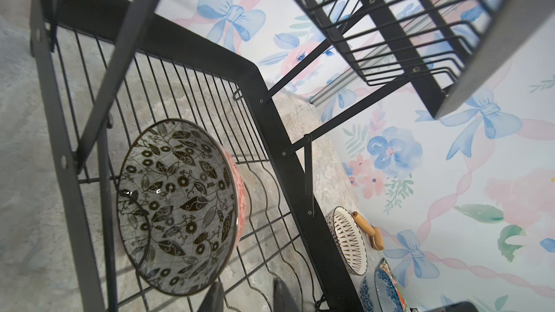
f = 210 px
- Need the left-right offset of the flowered bowl at (182, 190) wrt the fingertips.
A. right by 6.2 cm
B. left by 6.2 cm
- B. left by 6.2 cm
- remaining fingertip advance to the flowered bowl at (182, 190)?
A. 20.3 cm
B. 10.1 cm
C. 82.0 cm
D. 40.8 cm
- B. 10.1 cm
